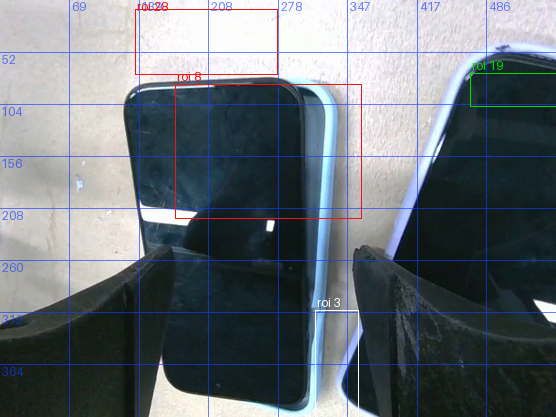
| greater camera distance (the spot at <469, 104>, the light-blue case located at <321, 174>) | The light-blue case located at <321, 174> |
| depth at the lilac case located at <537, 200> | 122 millimeters |
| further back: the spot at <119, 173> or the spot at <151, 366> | The spot at <119, 173> |
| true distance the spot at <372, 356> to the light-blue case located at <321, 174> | 66 millimeters |
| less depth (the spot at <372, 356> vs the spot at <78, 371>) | The spot at <78, 371> |
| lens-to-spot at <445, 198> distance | 129 millimeters |
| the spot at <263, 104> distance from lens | 134 millimeters |
